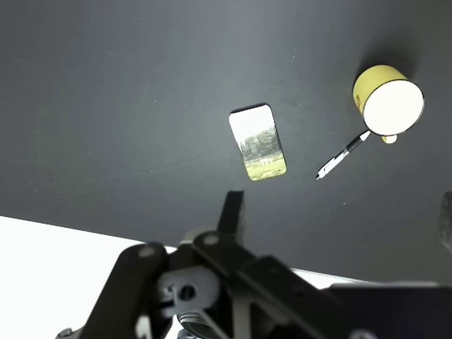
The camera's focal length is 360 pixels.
Give me the width of the phone, please. In cm, please. Tell me briefly.
The phone: about 7.5 centimeters.
Give me the depth of the yellow cup. In cm, please. Tell me briefly.
Looks like 54.5 centimeters.
Determine whether the yellow cup is narrower than 7.7 centimeters.
No
What's the depth of the phone in this frame, in cm? Answer in a sentence.
I'd say 64.8 centimeters.
